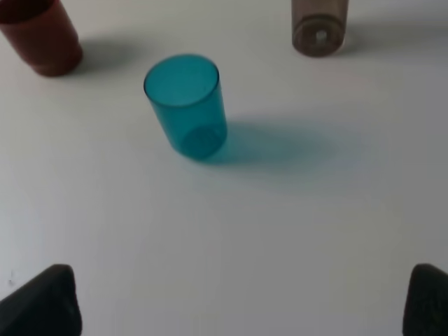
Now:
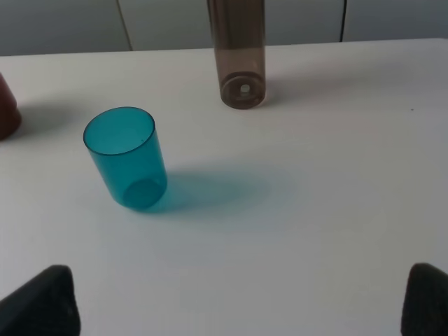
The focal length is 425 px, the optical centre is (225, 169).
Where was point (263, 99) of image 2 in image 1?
[340, 45]
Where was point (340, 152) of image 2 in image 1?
[424, 114]
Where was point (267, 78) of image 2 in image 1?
[348, 22]
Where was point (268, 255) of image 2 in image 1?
[330, 224]
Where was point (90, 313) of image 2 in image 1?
[143, 262]
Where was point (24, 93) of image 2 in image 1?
[86, 26]
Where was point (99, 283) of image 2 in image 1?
[153, 232]
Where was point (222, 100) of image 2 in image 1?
[294, 46]
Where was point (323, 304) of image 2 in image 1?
[387, 283]
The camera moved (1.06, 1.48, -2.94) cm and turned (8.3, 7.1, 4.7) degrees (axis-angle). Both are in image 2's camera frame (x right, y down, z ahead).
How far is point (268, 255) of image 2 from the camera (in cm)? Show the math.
Same point in image 1: (330, 224)
Lens distortion: small
Without the rotation = (330, 224) rotated by (-8.3, -7.1, -4.7) degrees = (284, 279)
Disparity in y = 279 − 255 = 24 px
Pixels from centre = 279 − 169 = 110 px
Depth = (focal length × move down − pixels from centre × move ahead) / disparity = (425 × 1.48 − 110 × (-2.94)) / 24 = (629 − (-323.4)) / 24 = 952.4 / 24 = 39.7 cm
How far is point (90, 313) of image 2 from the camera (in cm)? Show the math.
Same point in image 1: (143, 262)
Lens distortion: small
Without the rotation = (143, 262) rotated by (-8.3, -7.1, -4.7) degrees = (93, 343)
Disparity in y = 343 − 313 = 30 px
Pixels from centre = 343 − 169 = 174 px
Depth = (focal length × move down − pixels from centre × move ahead) / disparity = (425 × 1.48 − 174 × (-2.94)) / 30 = (629 − (-511.56)) / 30 = 1140.56 / 30 = 38.0 cm
